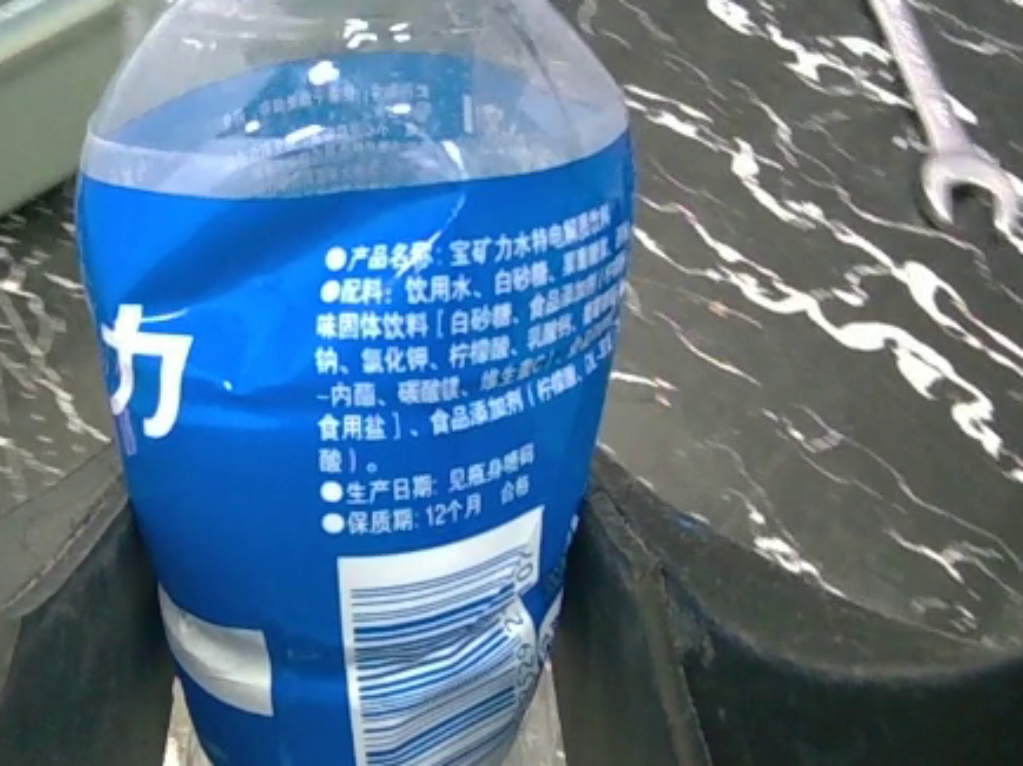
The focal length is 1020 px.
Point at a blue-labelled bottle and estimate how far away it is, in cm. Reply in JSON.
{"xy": [359, 168], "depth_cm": 8.5}
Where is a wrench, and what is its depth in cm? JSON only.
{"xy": [962, 168], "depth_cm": 50.7}
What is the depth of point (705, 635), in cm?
7.2
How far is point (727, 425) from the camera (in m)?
0.440
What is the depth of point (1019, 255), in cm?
49.0
